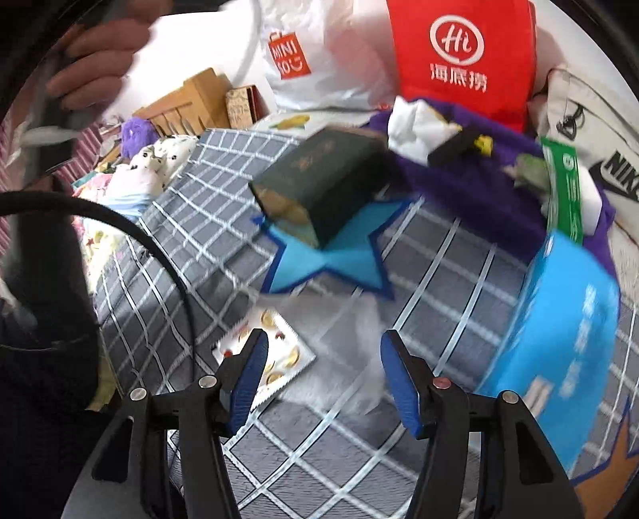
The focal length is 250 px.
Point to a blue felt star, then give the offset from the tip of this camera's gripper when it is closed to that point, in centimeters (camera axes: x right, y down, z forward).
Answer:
(336, 264), offset (0.8, -4.3, 8.3)

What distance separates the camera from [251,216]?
0.866 feet

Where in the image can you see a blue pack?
(559, 343)

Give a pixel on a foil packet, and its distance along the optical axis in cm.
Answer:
(276, 359), 16.8 cm

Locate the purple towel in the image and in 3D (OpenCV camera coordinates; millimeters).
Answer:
(459, 184), at (121, -79, 187)

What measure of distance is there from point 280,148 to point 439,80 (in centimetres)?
28.1

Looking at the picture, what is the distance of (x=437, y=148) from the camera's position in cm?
20.4

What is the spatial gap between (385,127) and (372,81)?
16.4 centimetres

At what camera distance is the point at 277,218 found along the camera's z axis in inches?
9.03

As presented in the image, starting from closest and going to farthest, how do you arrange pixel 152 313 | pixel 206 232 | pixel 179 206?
1. pixel 152 313
2. pixel 206 232
3. pixel 179 206

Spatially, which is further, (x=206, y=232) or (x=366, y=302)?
(x=206, y=232)

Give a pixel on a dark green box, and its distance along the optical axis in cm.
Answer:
[324,180], 18.4 cm

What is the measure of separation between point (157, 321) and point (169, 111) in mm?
1306

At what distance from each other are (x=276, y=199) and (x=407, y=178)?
13.4 centimetres

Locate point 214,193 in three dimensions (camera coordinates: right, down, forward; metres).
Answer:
(-0.160, -0.113, 0.316)

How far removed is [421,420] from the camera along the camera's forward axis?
62 millimetres

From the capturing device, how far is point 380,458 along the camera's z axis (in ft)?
0.403

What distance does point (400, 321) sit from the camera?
0.173 meters

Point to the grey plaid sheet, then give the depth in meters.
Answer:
[439, 272], 0.188 meters

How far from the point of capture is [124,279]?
266 mm

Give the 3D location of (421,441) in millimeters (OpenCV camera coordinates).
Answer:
(63, 110, 123)

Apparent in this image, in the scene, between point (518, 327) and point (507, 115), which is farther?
point (507, 115)

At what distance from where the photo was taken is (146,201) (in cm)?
78.5
